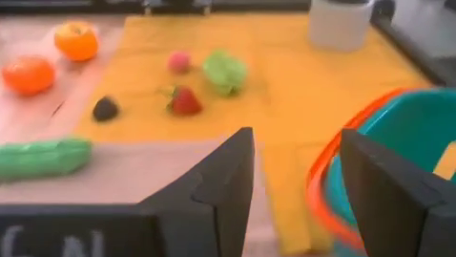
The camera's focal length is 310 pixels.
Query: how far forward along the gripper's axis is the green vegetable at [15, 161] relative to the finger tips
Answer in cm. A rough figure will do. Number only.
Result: 13
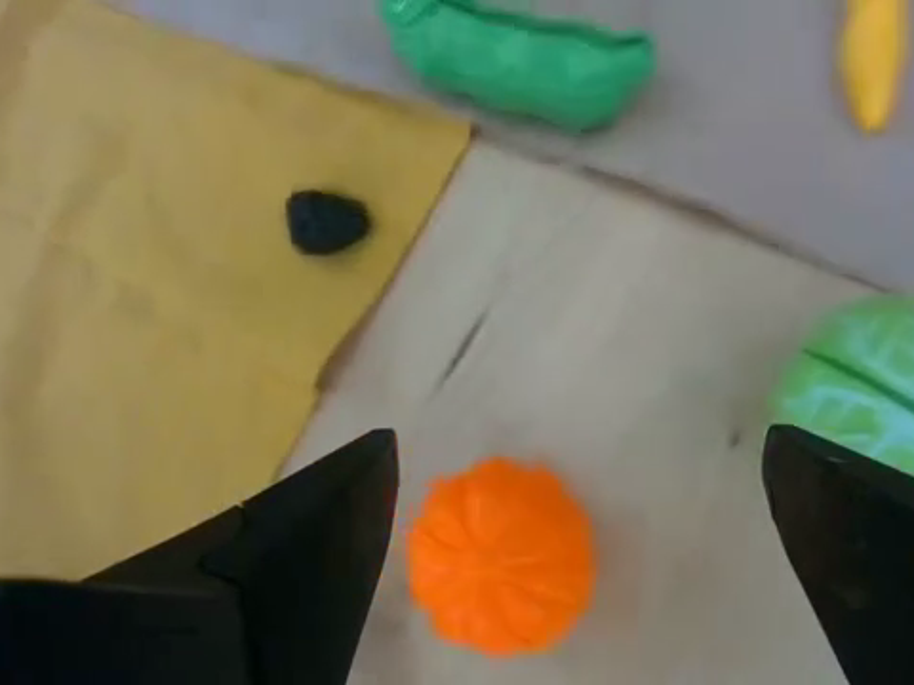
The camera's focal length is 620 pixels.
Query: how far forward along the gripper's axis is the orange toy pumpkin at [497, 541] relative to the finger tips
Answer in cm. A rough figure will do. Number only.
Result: 3
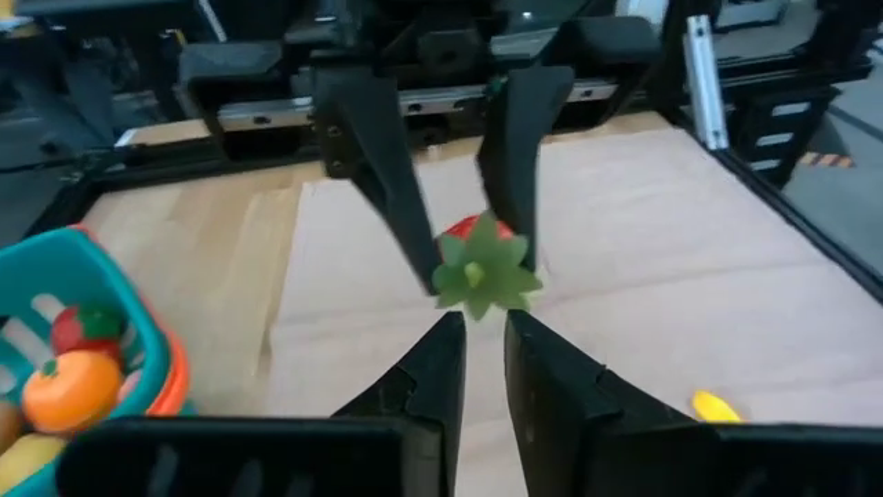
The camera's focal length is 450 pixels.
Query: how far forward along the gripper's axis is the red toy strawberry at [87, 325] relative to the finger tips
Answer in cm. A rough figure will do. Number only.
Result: 20
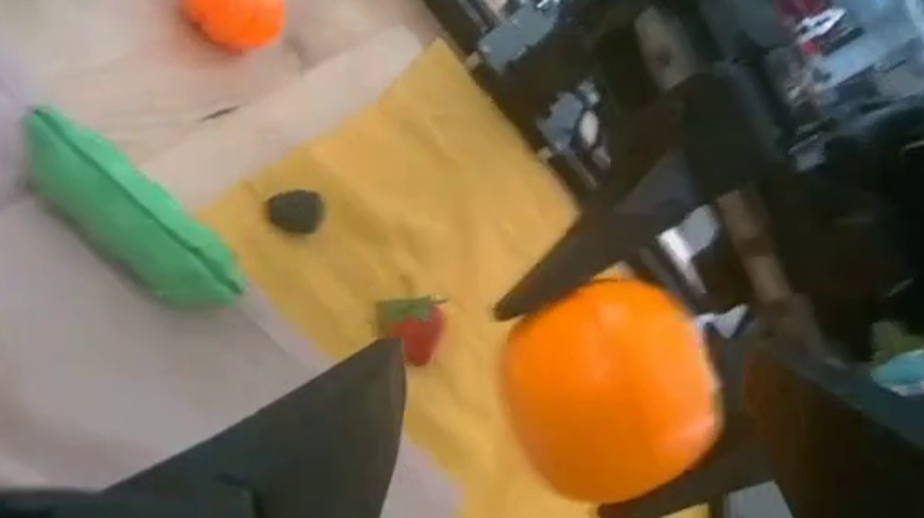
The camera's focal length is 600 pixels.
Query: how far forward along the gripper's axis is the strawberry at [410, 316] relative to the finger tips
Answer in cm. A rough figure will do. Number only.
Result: 20
